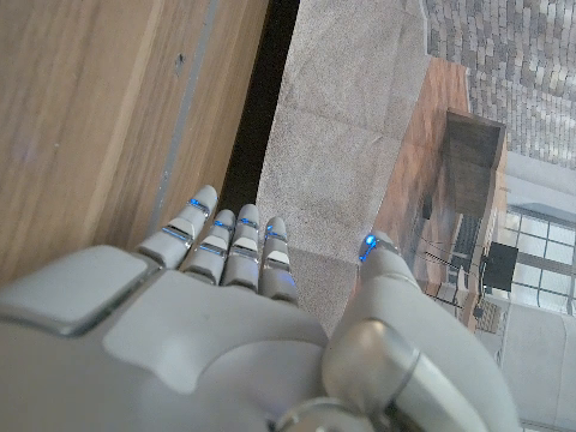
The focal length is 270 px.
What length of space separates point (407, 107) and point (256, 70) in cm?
28.7

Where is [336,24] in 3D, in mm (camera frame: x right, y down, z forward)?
(89, -321, 490)

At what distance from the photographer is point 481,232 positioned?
18.78 inches

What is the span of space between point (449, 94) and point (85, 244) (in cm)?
58.6

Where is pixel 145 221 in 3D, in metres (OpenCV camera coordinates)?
(-0.115, 0.004, 0.217)

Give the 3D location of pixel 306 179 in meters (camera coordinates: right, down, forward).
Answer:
(0.032, -0.058, 0.457)

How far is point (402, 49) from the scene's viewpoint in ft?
1.633

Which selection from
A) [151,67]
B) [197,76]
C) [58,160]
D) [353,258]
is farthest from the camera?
[353,258]

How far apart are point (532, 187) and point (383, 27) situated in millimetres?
393

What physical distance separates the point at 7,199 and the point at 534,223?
2.243ft

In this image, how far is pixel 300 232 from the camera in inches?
17.55

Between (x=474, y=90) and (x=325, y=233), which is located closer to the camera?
(x=325, y=233)

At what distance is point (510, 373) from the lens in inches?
17.98

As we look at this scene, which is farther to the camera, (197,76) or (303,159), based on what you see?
(303,159)

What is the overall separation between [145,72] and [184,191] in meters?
0.133

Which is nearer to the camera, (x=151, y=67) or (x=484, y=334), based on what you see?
(x=151, y=67)

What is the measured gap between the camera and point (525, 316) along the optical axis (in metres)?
0.469

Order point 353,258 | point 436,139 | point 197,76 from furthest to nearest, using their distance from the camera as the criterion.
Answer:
point 436,139, point 353,258, point 197,76

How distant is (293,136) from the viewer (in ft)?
1.517

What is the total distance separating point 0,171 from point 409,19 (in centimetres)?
61.8

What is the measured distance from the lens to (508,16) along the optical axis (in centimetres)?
52.7

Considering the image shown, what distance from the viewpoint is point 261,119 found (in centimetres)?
49.1

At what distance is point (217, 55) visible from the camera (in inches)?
11.65
